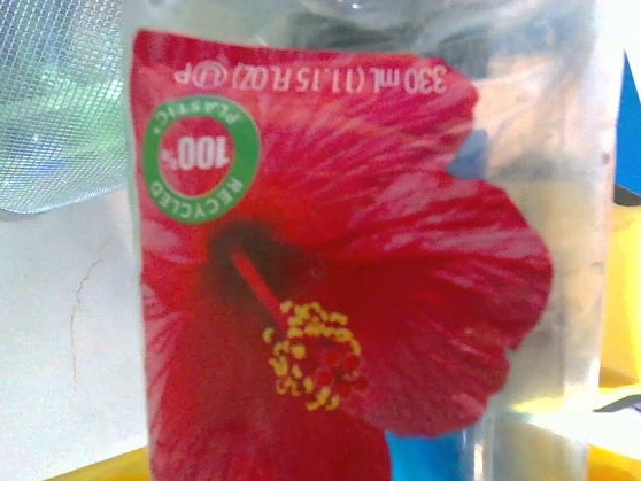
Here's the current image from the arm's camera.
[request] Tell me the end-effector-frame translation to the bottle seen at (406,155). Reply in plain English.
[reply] To bring the fingertips to the bottle seen at (406,155), the gripper must move 0.2 in to the right, 2.4 in up and 0.6 in back.
